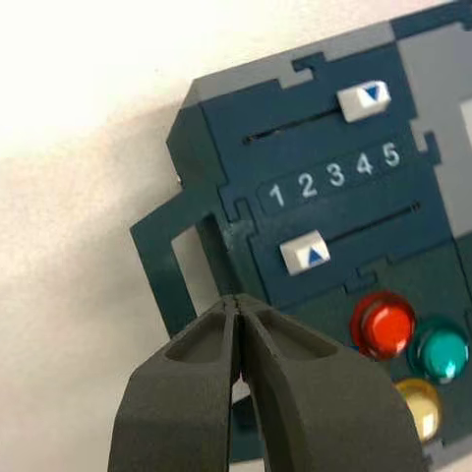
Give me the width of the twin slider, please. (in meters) 0.015 m
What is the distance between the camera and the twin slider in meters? 0.184 m
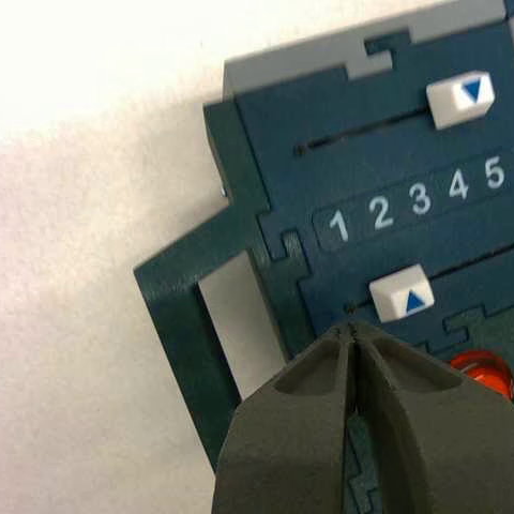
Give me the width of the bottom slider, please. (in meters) 0.019 m
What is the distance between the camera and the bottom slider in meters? 0.152 m
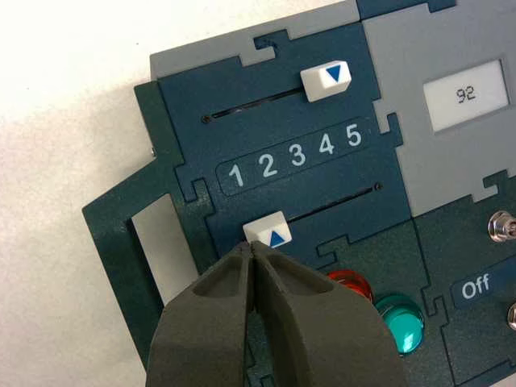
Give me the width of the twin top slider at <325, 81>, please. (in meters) 0.014 m
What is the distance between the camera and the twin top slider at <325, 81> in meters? 0.147 m
